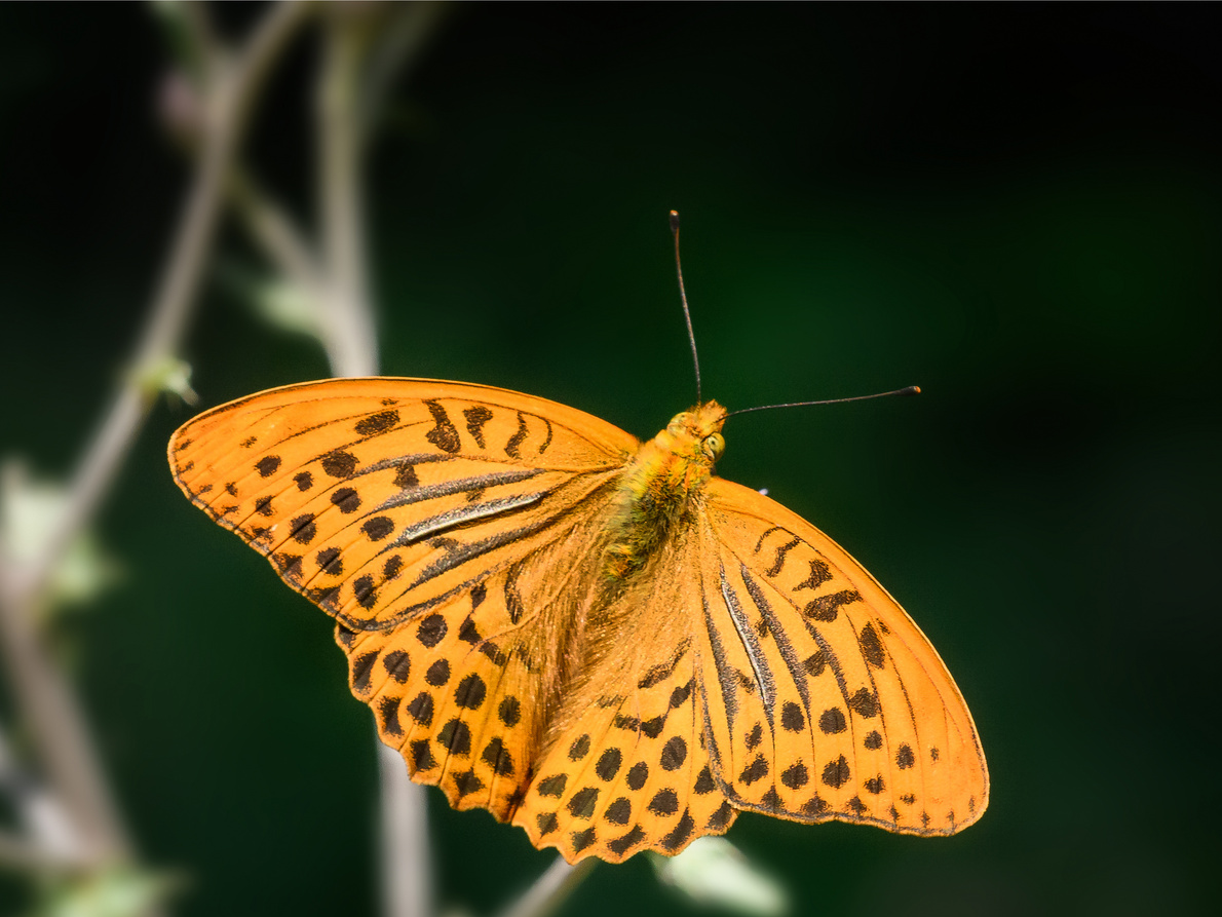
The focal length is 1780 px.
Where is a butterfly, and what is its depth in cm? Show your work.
Position in the image: (588, 617)
Opposite edges: (183, 431), (988, 797)
Apparent size = sqrt((988 - 183)^2 + (797 - 431)^2) = 884 px
Physical size: about 6.6 cm
Depth = focal length * physical size / apparent size = 1780 * 6.6 / 884 = 13.3 cm
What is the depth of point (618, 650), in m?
0.14
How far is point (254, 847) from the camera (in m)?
0.19
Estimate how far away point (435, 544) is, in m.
0.14
